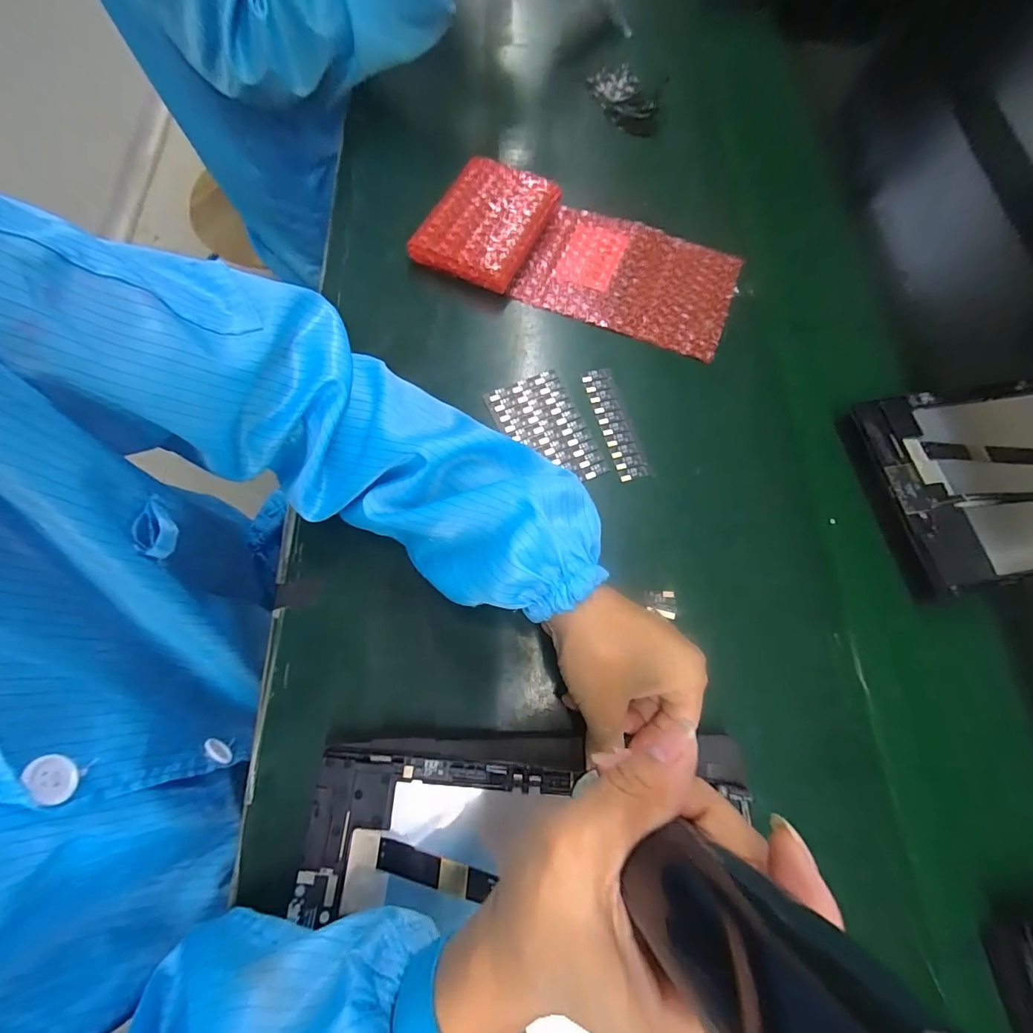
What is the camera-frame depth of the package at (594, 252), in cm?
39.3
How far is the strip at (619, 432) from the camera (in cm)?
34.8
